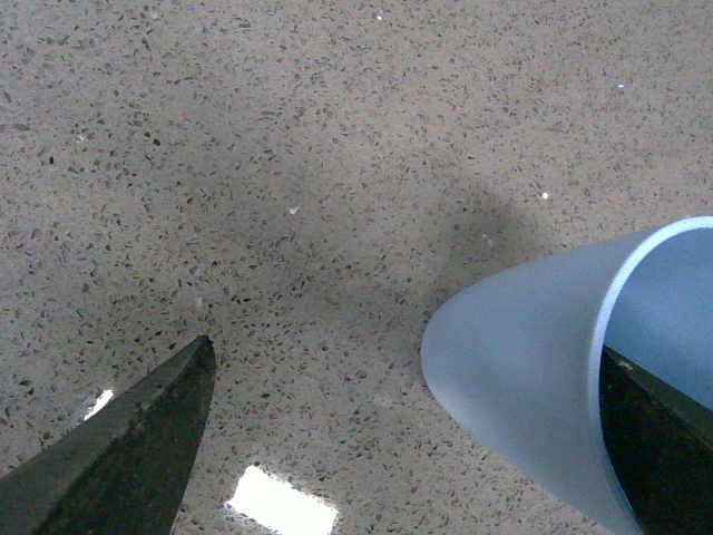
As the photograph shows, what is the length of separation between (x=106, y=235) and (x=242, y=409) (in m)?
0.077

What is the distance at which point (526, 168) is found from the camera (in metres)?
0.216

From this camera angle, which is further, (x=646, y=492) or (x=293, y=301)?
(x=293, y=301)

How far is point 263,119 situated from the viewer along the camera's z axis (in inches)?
6.93

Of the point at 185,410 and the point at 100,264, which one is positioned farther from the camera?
the point at 100,264

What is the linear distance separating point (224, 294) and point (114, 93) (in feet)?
0.272

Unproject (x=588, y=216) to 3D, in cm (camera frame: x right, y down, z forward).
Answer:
(11.9, -2.9, 22.5)

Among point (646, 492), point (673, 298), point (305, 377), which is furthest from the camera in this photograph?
point (305, 377)

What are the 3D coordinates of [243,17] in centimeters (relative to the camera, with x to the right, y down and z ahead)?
(-4.5, -10.4, 17.9)

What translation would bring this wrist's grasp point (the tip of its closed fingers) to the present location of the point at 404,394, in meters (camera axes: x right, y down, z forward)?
(0.011, 0.027, 0.080)

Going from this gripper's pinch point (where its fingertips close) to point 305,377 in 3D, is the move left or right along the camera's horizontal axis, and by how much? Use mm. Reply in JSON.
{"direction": "left", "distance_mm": 28}

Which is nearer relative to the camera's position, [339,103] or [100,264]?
[100,264]

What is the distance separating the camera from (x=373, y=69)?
0.195 meters

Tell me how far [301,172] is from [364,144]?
3.1cm

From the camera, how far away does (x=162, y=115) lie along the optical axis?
0.537 feet

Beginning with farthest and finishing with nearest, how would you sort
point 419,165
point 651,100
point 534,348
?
point 651,100
point 419,165
point 534,348

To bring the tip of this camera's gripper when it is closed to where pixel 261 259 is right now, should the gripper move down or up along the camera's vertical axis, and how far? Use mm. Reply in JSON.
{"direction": "up", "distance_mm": 27}

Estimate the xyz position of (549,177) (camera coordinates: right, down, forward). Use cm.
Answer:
(9.6, -4.8, 22.0)

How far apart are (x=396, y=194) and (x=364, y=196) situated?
0.014 m

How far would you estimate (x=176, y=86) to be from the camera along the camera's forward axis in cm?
16.7

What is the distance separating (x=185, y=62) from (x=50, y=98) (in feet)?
0.158

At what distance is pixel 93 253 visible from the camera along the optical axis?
0.151 m

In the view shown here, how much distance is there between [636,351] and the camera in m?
0.149

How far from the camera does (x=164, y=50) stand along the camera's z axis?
167mm

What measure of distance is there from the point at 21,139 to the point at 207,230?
0.218 feet

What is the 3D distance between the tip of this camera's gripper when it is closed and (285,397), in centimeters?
7.8

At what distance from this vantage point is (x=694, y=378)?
0.133m
